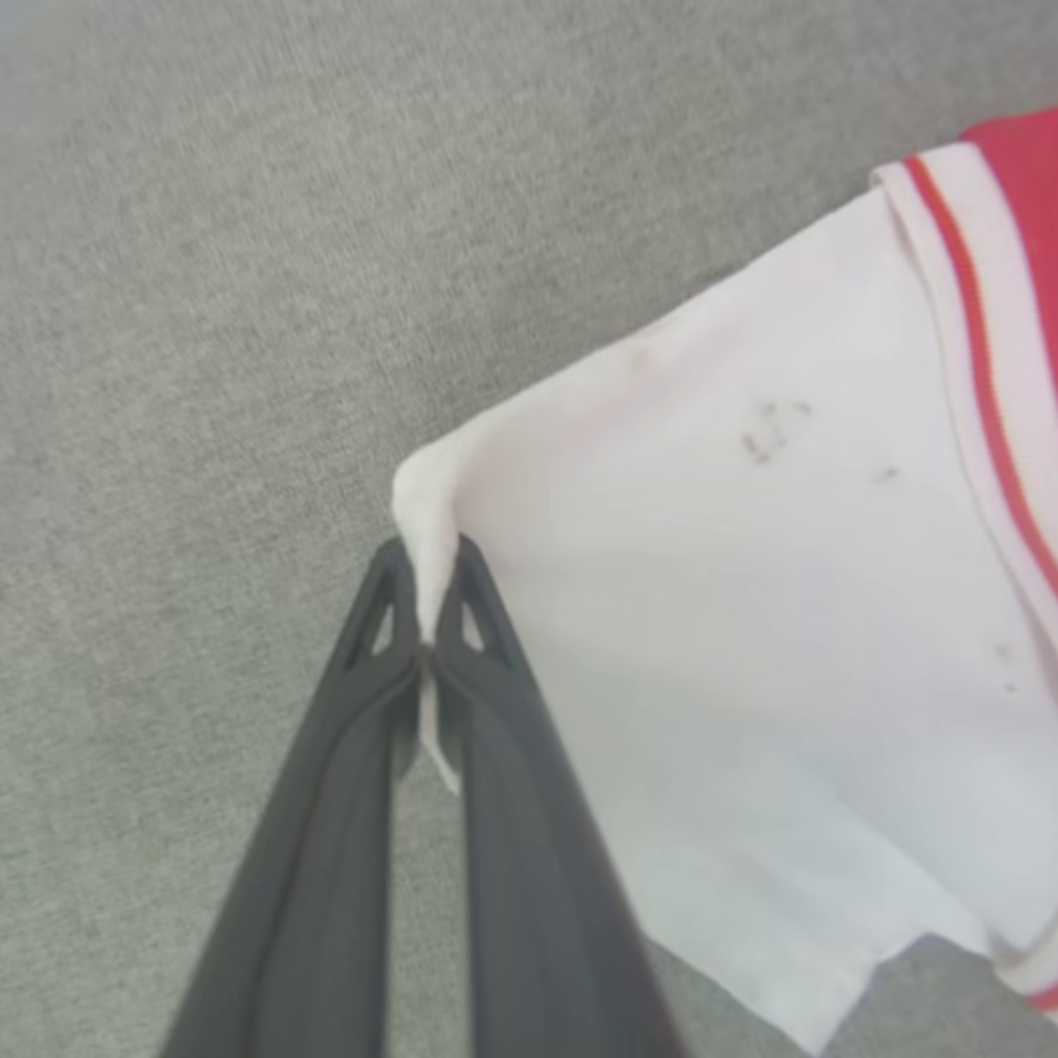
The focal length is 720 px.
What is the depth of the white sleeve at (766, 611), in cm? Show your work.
Real size ≈ 12.2 cm
Edge pixels: (613, 344), (954, 940)
Apparent size = √((954 − 613)² + (940 − 344)²) = 687 px
Distance from the camera = focal length × real size / apparent size = 720 × 12.2 / 687 = 12.8 cm
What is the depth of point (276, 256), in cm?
15.8
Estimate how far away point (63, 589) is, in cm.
16.0
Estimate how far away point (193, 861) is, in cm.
14.9
